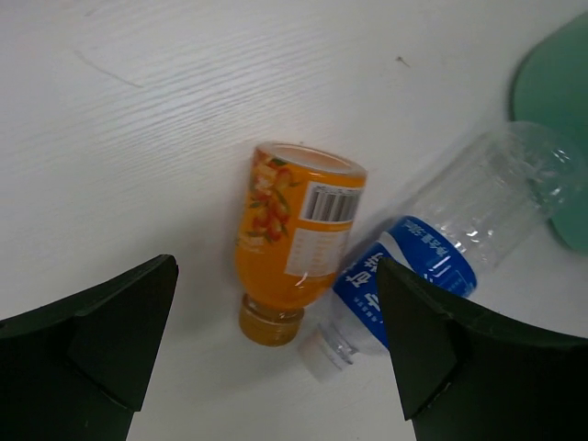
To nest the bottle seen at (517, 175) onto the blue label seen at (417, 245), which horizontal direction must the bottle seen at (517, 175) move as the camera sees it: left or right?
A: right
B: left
B

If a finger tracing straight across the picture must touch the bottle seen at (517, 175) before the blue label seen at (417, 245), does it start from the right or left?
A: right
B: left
A

